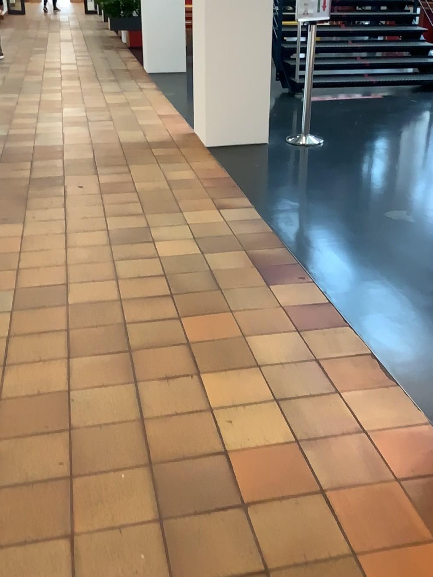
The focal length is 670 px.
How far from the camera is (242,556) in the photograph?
72.6 inches

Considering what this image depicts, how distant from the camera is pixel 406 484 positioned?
2095 millimetres

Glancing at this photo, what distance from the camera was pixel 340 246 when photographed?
12.7ft

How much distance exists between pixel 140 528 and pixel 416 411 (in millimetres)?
1111

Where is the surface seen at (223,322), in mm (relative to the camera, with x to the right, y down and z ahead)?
(31, 156, 3059)

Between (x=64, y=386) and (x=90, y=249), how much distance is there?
137 centimetres

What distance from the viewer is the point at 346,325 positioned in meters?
3.06

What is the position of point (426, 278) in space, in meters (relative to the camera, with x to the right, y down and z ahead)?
(1.10, -0.05, 3.50)

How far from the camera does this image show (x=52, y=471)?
85.3 inches

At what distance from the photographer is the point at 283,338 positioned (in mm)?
2932

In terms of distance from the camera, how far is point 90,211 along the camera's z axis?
440 centimetres

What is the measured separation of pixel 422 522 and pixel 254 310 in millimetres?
1422

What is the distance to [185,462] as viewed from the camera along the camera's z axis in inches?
86.7

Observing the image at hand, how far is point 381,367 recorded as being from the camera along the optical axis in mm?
2749

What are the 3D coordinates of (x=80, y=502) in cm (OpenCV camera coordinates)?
(-41, 64, 204)

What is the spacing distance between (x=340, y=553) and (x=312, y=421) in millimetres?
610

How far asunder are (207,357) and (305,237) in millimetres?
1480
